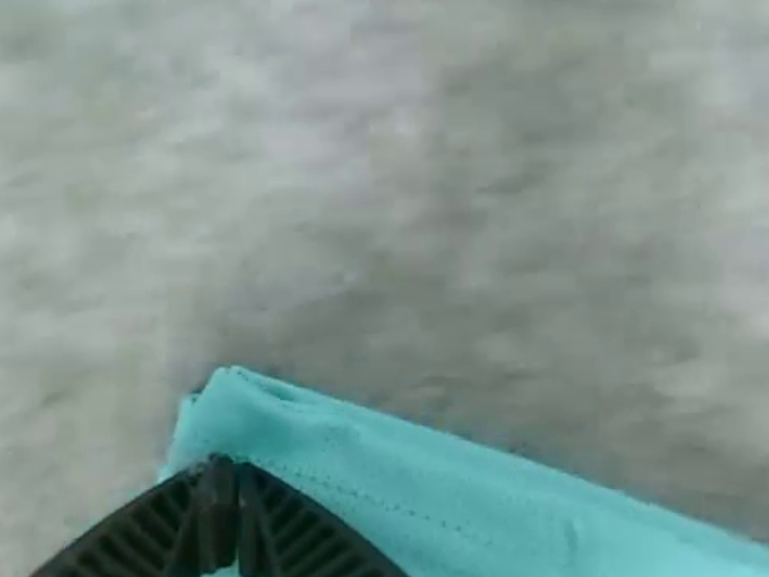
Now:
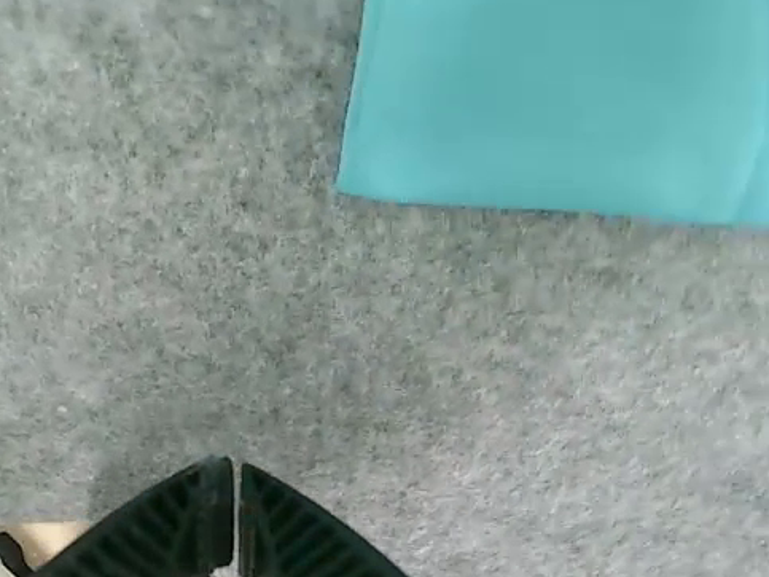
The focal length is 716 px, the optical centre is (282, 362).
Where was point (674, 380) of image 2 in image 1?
out of view
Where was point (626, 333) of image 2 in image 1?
out of view
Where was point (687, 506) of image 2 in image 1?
out of view
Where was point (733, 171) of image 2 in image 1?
out of view
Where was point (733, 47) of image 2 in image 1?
out of view
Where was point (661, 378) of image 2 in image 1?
out of view
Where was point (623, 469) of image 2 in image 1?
out of view
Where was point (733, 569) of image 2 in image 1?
out of view
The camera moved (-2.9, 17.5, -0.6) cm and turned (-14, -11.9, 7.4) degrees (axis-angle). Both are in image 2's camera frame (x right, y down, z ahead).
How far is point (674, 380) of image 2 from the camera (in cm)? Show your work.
In image 1: out of view, so can't triangulate
Estimated depth ≈ 22.0 cm
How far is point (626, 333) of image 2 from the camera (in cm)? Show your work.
In image 1: out of view, so can't triangulate
Estimated depth ≈ 21.4 cm
